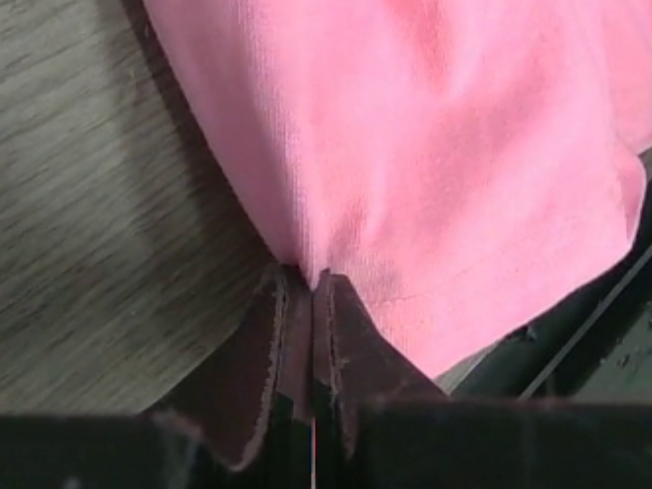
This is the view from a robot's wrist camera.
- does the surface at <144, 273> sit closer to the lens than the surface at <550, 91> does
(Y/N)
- Y
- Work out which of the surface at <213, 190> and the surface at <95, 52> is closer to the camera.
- the surface at <95, 52>
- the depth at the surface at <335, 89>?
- 6.0 inches
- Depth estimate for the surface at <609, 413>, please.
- 1.4 inches
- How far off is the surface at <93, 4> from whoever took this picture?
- 5.2 inches
